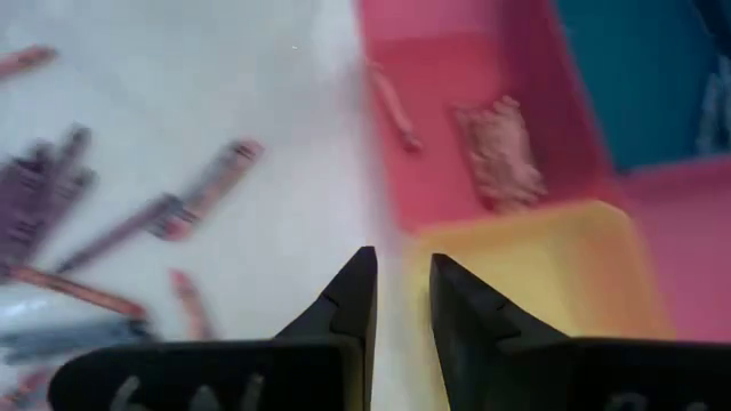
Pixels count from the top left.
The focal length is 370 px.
For the longest reach from an image edge to the orange-red crayon at <110, 301>, should the arm enter from the left or right edge?
=> right
To drag a selection box from the center of the purple crayon at <149, 215> to the center of the red crayon at <21, 61> in top-origin pixel coordinates, would the y displacement be negative or positive?
=> negative
Which direction, left or right, in the camera's frame, would you tell someone to slide the gripper so it sits level with the purple crayon at <149, 215> side to side?
=> left
In this frame rotated by 180 degrees, is the red crayon at <21, 61> to the right or left of the purple crayon at <149, 215>?
=> right
Within the frame, could more equal-width items be lined up side by side to the left of the orange-red crayon at <110, 301> than to its right?
=> no
